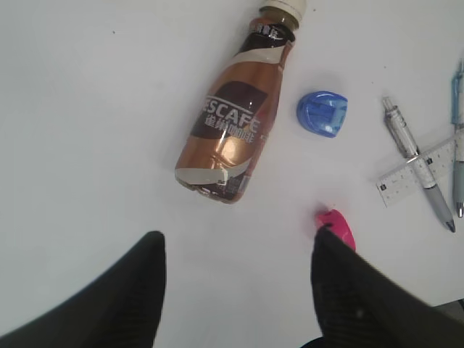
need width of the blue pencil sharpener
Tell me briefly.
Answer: That'd be about 4.2 centimeters.
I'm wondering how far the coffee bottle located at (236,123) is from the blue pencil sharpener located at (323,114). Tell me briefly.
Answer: Roughly 9.1 centimeters in a straight line.
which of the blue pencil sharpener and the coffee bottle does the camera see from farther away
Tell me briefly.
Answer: That would be the blue pencil sharpener.
